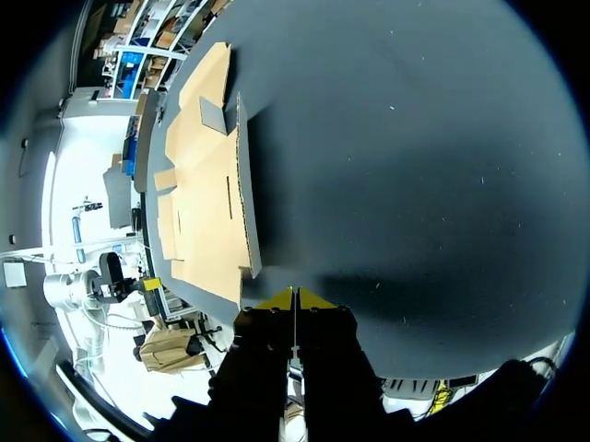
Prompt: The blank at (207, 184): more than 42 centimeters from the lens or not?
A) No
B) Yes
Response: A)

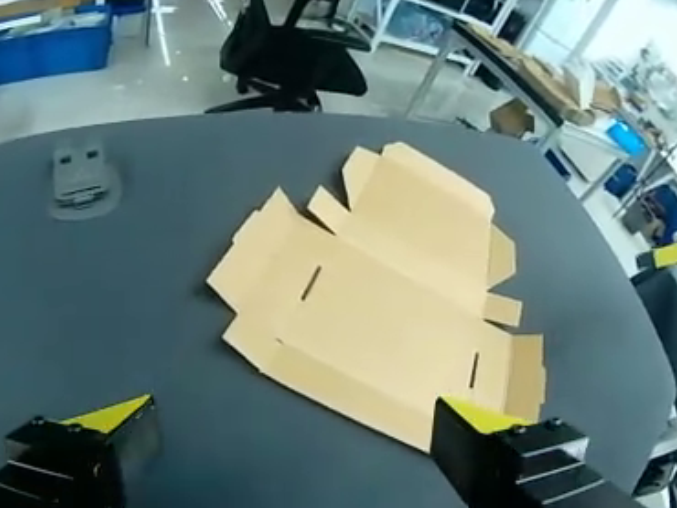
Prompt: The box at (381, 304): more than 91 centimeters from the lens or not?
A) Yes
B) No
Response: B)

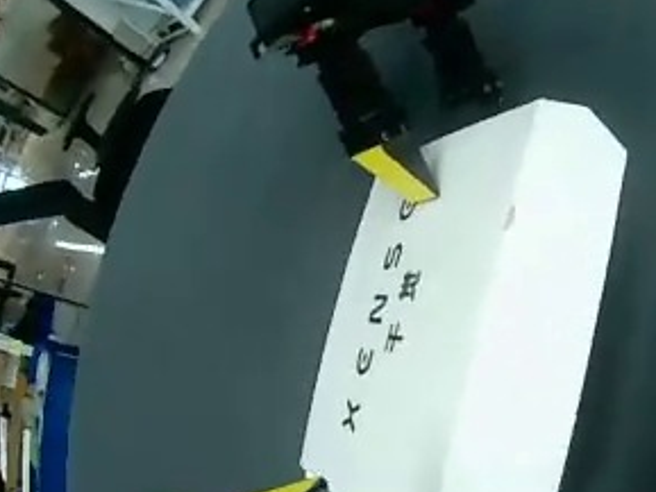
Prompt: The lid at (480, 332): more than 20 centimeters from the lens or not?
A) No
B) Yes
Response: A)

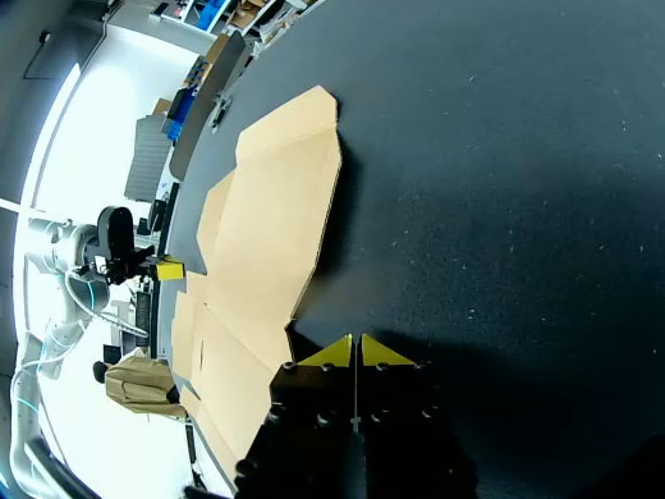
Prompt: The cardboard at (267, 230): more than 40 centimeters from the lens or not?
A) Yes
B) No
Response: B)

